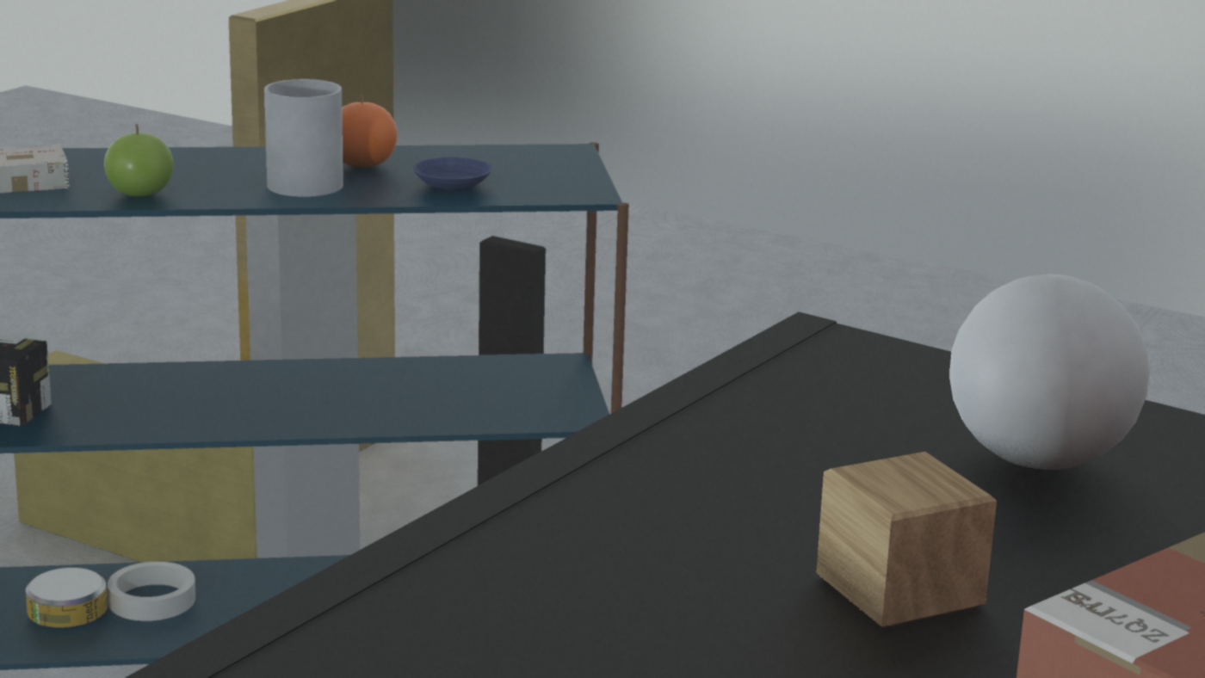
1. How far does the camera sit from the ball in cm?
Approx. 57.9 cm.
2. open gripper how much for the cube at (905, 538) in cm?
Approx. 4.3 cm.
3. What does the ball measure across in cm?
Approx. 5.5 cm.
